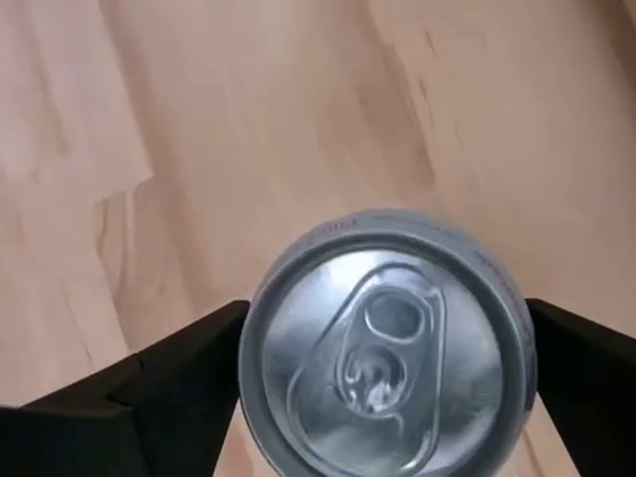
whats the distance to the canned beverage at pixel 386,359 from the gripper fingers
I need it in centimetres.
~2.8 cm
